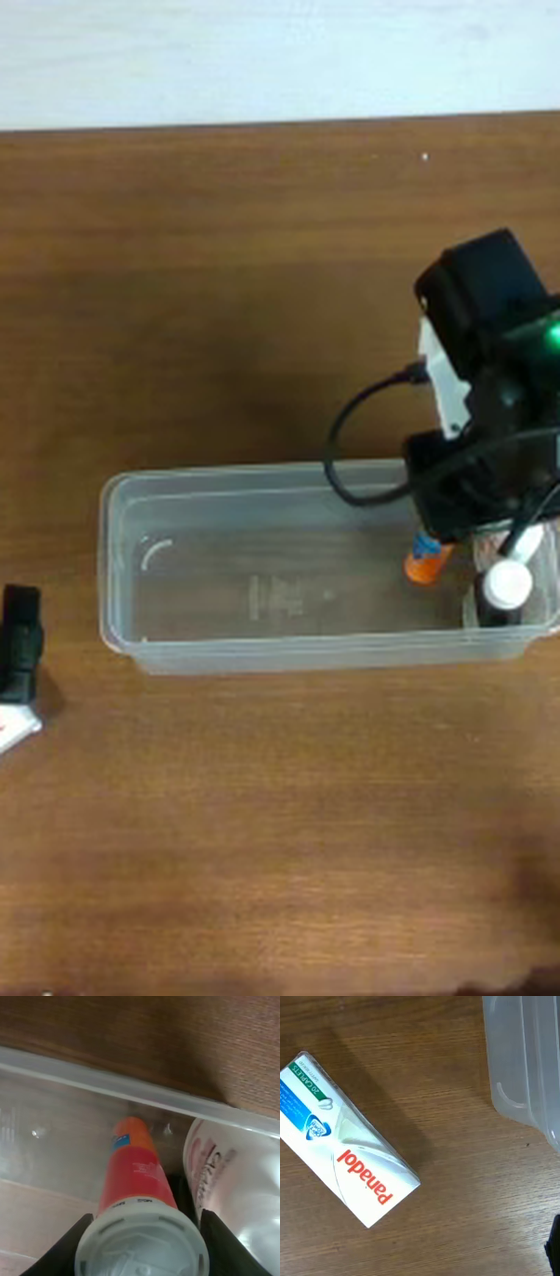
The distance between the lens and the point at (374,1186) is 8.3 inches.
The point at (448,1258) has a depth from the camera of 10.2 inches.
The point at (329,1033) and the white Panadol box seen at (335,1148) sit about 3.4 inches from each other.
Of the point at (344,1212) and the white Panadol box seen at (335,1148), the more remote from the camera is the point at (344,1212).
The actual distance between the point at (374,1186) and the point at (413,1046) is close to 4.2 inches.
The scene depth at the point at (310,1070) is 7.6 inches.
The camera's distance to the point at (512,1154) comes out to 10.0 inches.
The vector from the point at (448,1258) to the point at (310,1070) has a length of 7.4 inches.
